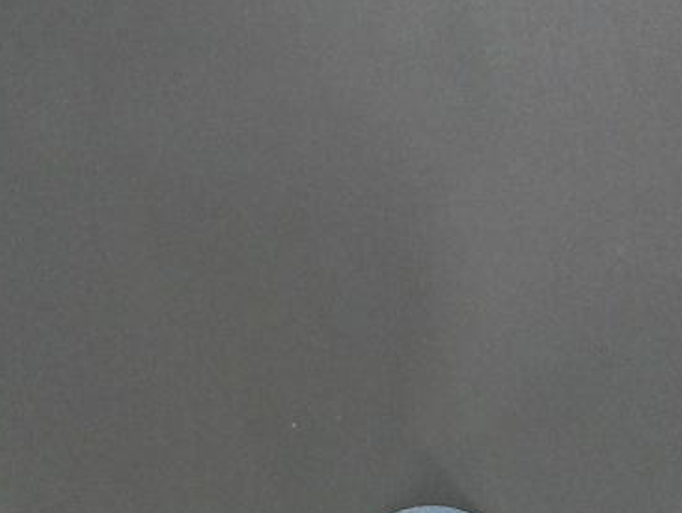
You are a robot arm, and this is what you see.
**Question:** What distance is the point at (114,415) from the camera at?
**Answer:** Approximately 268 millimetres.

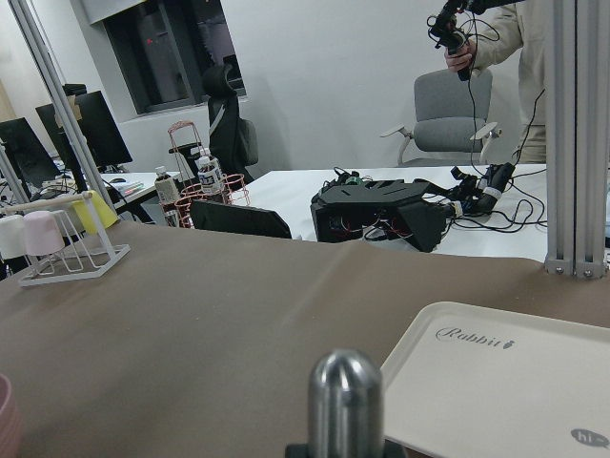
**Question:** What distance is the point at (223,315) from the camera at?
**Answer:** Approximately 706 millimetres.

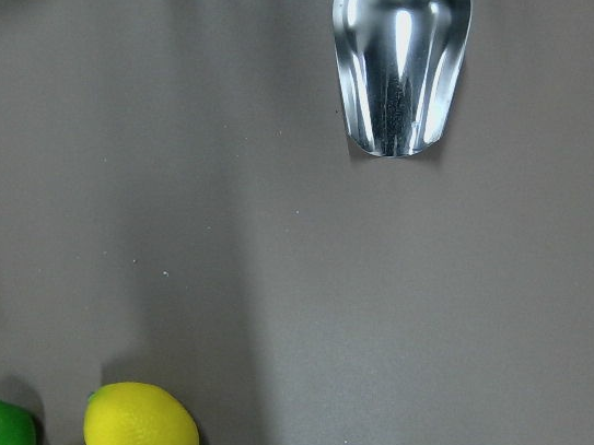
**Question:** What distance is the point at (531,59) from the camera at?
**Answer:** Approximately 382 millimetres.

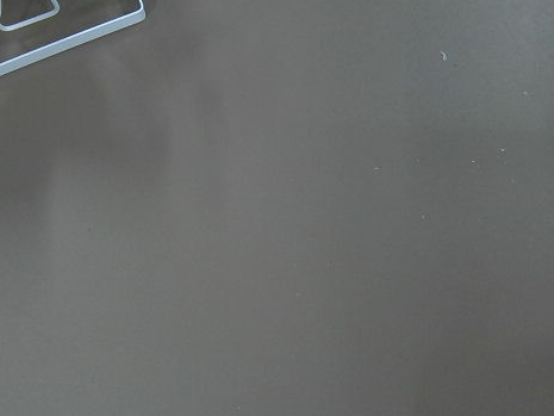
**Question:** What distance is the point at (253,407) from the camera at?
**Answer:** Approximately 383 millimetres.

